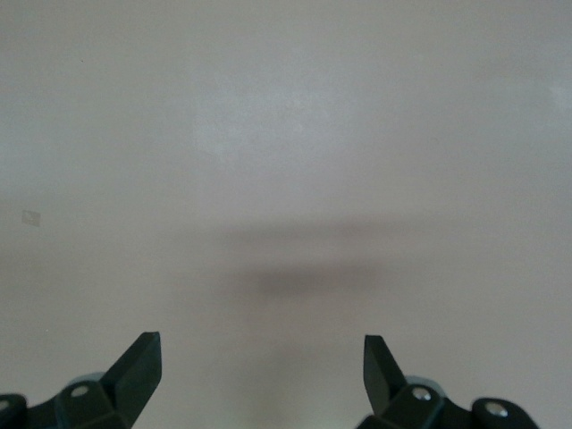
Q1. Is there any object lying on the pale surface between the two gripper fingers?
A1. No, nothing is there

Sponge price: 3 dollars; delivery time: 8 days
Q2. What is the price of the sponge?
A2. 3 dollars

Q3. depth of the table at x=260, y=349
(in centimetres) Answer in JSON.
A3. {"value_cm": 58.9}

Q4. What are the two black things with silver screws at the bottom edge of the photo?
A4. They are the fingers of the robot's gripper.

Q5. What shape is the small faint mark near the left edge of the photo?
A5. Roughly square

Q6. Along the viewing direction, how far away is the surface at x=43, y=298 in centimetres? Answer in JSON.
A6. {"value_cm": 57.9}

